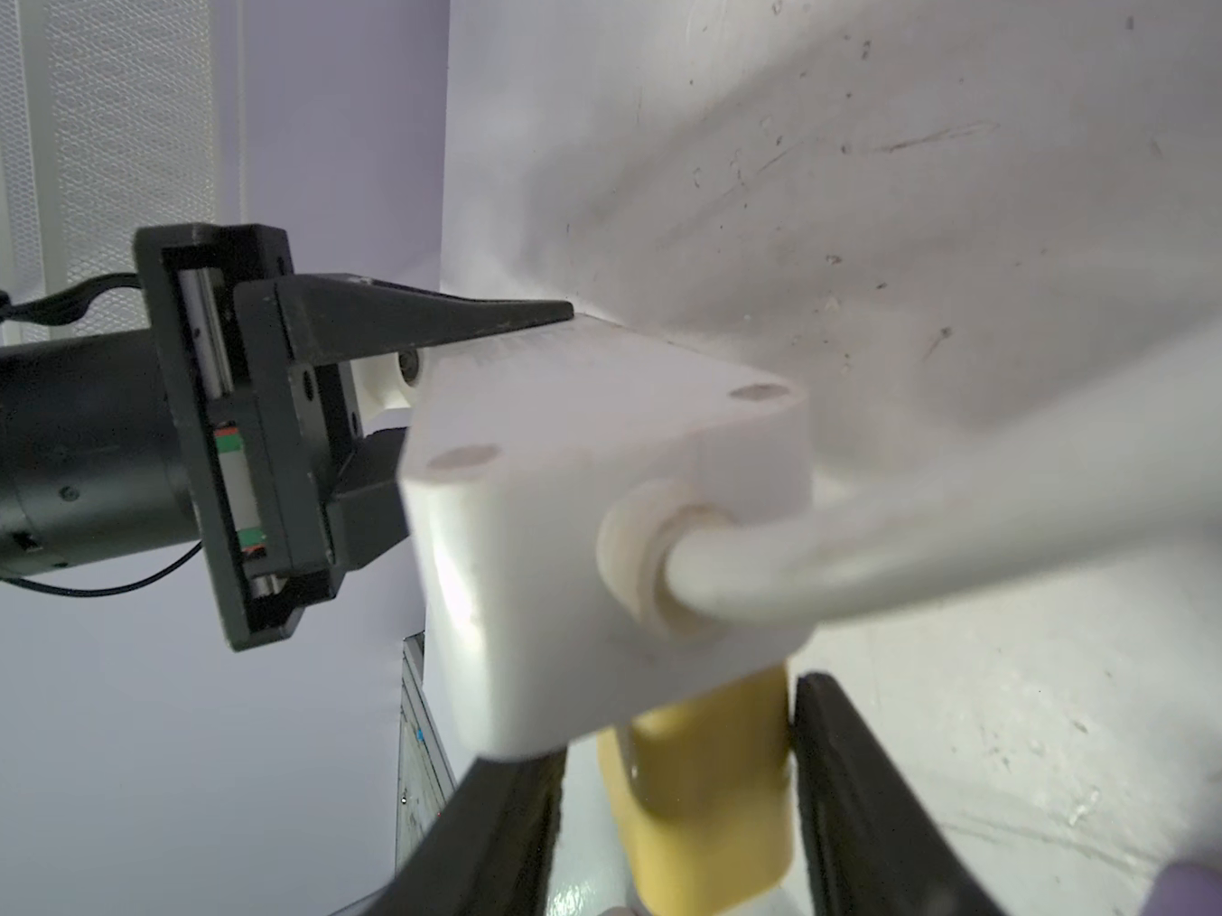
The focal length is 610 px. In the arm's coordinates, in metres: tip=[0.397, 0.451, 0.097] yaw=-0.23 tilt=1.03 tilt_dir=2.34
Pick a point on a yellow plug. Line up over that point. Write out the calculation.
Yellow plug: pixel (697, 792)
Spot straight below the gripper: (678, 715)
Offset right in the picture ≈ 0.010 m
Offset up in the picture ≈ -0.004 m
Picture right, in the arm's axes = (cos(yaw), sin(yaw)) = (cos(-0.23), sin(-0.23)) = (0.974, -0.228)
Picture up, in the arm's axes = (-sin(yaw), cos(yaw)) = (0.228, 0.974)
Move = offset right × picture right + offset up × picture up = 0.010 × (0.974, -0.228) + (-0.004) × (0.228, 0.974) = (0.009, -0.006) m
Goal = tip + move = (0.397, 0.451) + (0.009, -0.006) = (0.406, 0.445) m
Distance to move = √(0.009² + (-0.006)²) = 0.011 m
Lined up before moving (within 0.02 m)? 0.011 < 0.02, so yes
